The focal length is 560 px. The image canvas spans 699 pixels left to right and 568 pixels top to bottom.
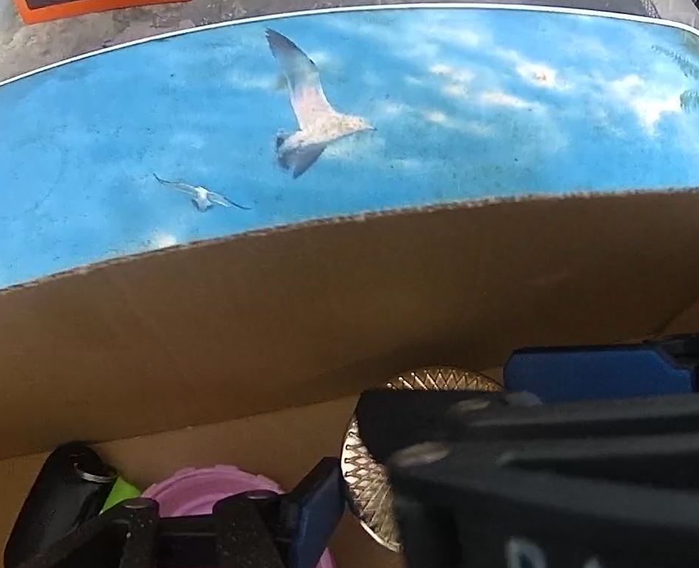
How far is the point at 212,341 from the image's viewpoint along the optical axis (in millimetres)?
136

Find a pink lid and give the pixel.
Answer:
[200, 502]

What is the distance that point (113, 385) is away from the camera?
5.70 inches

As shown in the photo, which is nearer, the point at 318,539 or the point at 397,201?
the point at 318,539

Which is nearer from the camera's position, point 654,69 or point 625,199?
point 625,199

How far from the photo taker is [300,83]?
0.895 ft

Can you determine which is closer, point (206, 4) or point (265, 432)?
point (265, 432)

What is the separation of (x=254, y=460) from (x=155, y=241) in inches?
4.19

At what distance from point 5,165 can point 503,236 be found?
266 mm

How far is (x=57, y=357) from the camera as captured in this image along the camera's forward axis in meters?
0.123

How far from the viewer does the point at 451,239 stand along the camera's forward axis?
0.384 ft

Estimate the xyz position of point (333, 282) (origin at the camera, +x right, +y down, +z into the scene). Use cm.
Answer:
(-0.4, 0.0, 12.4)

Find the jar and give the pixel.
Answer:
(363, 465)

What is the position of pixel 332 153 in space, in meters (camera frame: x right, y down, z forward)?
(-0.009, -0.060, 0.253)

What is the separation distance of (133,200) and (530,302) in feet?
0.599

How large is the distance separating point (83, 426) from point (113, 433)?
1.4cm

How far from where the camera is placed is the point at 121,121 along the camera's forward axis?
264 millimetres

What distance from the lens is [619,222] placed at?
4.72 inches

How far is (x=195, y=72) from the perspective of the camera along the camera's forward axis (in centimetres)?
27.7
